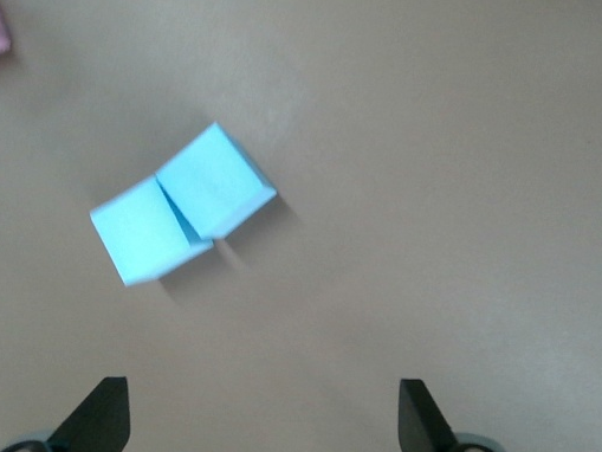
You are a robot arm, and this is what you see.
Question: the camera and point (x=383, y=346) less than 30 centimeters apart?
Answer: No

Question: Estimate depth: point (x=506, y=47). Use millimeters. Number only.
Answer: 368

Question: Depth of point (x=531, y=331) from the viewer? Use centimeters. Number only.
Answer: 36.9

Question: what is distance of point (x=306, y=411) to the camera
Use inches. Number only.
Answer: 15.3

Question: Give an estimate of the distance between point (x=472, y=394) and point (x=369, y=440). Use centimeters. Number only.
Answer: 9.4

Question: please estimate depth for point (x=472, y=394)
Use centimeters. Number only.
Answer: 37.5

